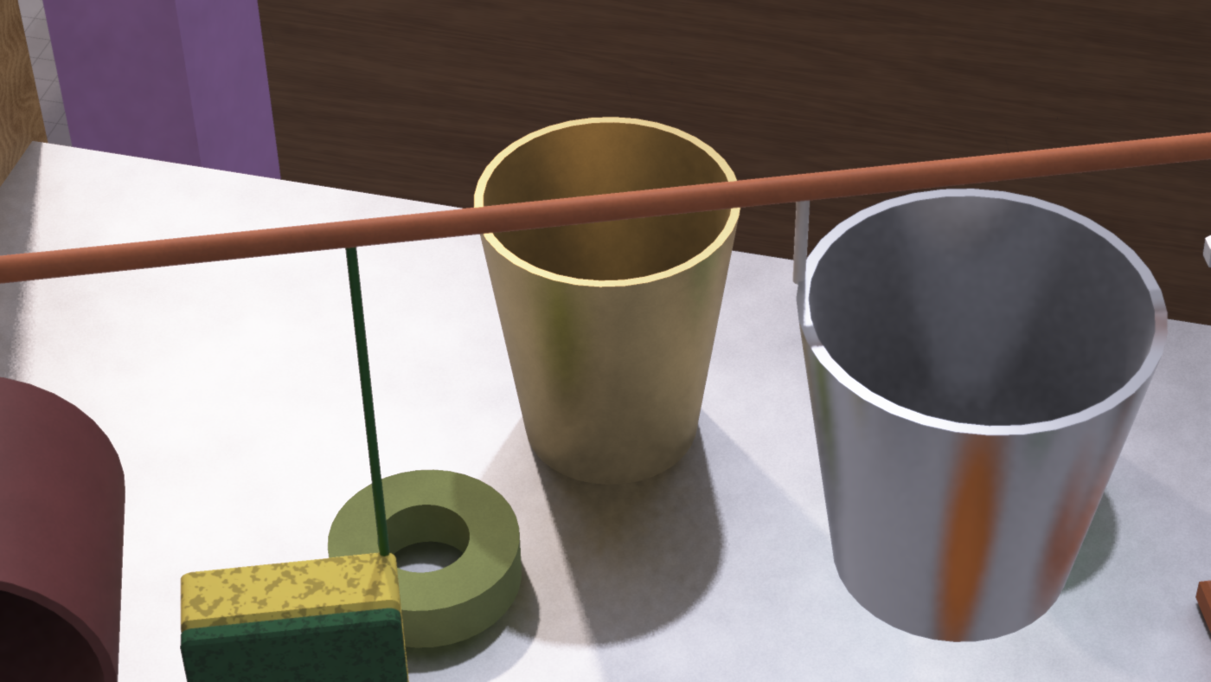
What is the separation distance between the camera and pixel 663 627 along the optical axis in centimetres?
84.7

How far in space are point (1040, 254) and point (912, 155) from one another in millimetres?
665

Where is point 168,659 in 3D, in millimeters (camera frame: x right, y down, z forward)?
(-149, 108, 839)

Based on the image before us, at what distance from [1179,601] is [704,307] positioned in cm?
19.3

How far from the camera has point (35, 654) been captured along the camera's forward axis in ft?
2.220

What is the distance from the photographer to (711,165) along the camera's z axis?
86.6cm

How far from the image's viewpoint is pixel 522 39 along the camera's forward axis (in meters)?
1.316

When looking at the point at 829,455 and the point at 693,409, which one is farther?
the point at 693,409

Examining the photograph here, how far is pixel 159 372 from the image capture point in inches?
37.19

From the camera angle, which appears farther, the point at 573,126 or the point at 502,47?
the point at 502,47

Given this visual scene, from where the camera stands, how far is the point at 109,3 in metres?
1.865

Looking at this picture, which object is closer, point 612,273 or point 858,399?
point 858,399

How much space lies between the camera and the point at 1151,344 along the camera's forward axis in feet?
1.956

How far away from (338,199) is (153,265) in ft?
1.452

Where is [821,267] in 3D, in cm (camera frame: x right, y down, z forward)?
(5.5, -1.9, 62.3)

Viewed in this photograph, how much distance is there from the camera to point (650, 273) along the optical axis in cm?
91.3

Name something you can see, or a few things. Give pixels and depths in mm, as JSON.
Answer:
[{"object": "cup", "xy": [976, 353], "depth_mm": 665}]

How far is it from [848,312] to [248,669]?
0.183m
